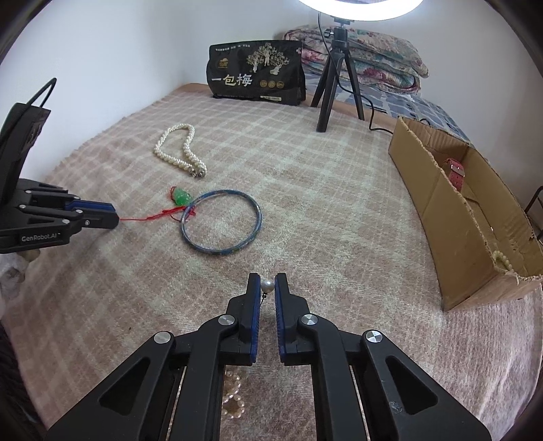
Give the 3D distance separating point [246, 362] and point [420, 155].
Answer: 232 millimetres
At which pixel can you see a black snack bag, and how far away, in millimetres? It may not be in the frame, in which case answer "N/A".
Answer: [254, 72], 366 millimetres
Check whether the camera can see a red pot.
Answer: No
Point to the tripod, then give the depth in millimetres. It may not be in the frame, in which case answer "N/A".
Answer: [334, 78], 268 millimetres
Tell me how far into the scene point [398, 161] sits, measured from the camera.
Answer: 231 millimetres
